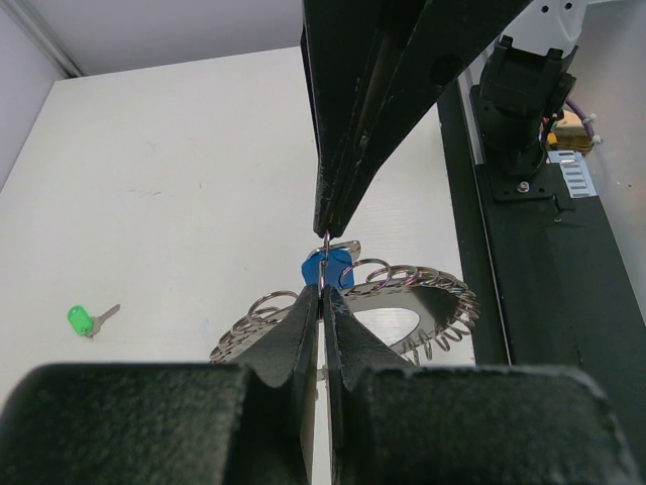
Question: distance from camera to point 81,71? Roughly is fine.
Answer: approx. 31 in

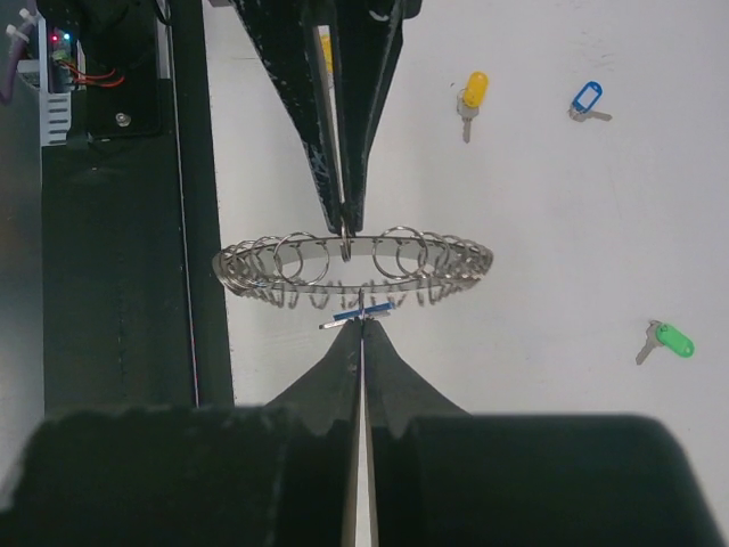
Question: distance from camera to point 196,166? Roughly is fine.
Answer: approx. 18 in

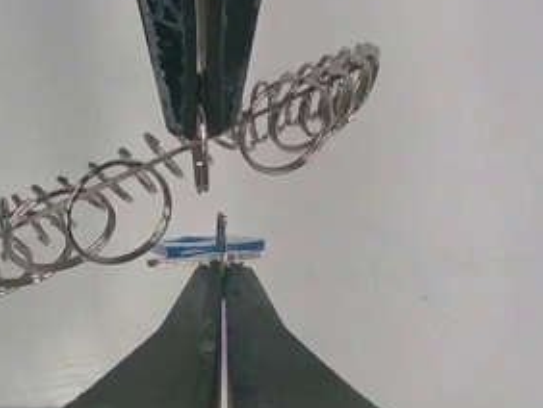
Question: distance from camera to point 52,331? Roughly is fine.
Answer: approx. 16 in

